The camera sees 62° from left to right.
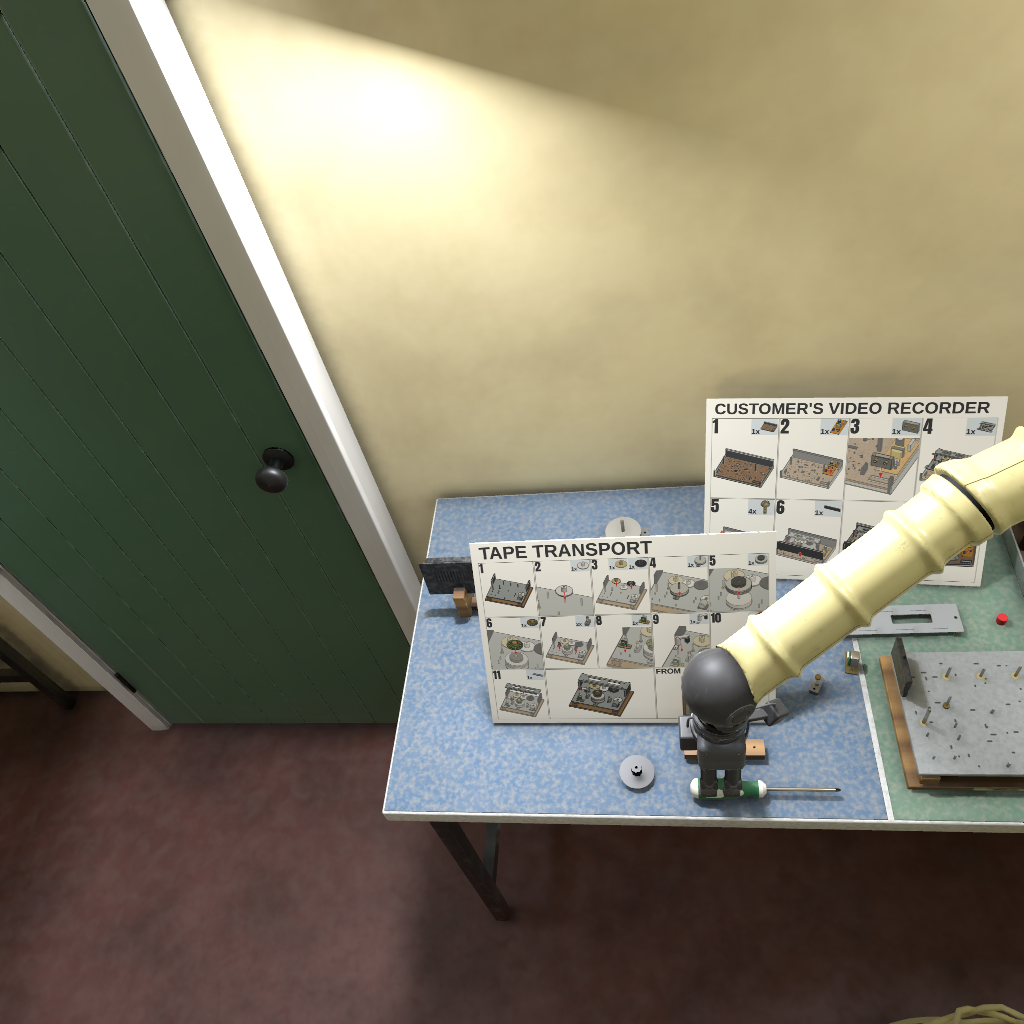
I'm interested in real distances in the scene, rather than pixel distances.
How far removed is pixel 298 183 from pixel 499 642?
27.57 inches

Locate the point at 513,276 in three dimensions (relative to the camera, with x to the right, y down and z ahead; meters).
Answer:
(0.002, -0.343, 1.232)

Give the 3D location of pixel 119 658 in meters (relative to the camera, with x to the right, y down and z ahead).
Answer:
(-0.946, 0.353, 2.040)

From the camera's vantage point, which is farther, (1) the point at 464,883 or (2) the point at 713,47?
(1) the point at 464,883

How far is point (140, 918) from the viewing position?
200.1 centimetres

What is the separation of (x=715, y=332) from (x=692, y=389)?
0.389ft

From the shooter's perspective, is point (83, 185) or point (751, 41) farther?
point (83, 185)

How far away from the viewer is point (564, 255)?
1199 millimetres

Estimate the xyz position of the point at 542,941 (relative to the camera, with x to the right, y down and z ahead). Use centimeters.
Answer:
(6.6, 92.6, 182.4)

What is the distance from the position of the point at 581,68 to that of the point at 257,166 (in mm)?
445

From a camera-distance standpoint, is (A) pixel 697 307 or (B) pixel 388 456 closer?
(A) pixel 697 307

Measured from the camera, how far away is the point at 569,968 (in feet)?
5.85

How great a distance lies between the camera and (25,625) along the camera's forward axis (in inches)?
85.40

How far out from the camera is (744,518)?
136.1 cm

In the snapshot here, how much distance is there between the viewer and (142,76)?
3.031 feet

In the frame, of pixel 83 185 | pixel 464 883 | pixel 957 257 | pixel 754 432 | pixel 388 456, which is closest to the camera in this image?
pixel 83 185

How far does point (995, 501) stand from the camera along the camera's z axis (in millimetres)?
849

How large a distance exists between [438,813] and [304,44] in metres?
1.03

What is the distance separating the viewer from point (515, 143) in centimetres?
107.7

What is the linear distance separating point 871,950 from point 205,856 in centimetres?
152.0

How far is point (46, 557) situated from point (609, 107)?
1.39 metres

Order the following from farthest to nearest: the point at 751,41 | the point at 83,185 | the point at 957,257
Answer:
the point at 957,257 → the point at 83,185 → the point at 751,41

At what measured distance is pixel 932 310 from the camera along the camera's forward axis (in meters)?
1.22
